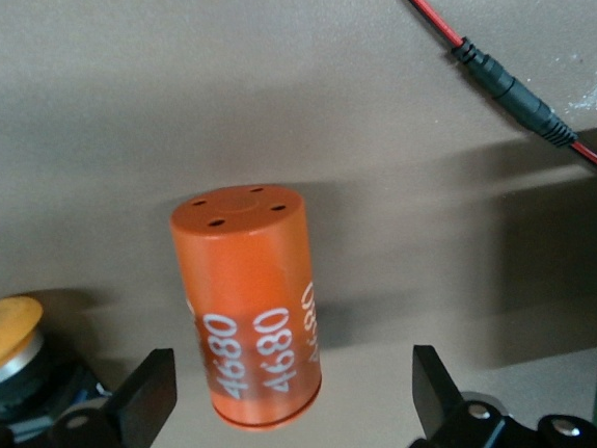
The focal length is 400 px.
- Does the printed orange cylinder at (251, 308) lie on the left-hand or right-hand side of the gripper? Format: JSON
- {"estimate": "left"}
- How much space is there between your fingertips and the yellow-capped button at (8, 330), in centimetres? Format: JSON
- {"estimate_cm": 10.7}
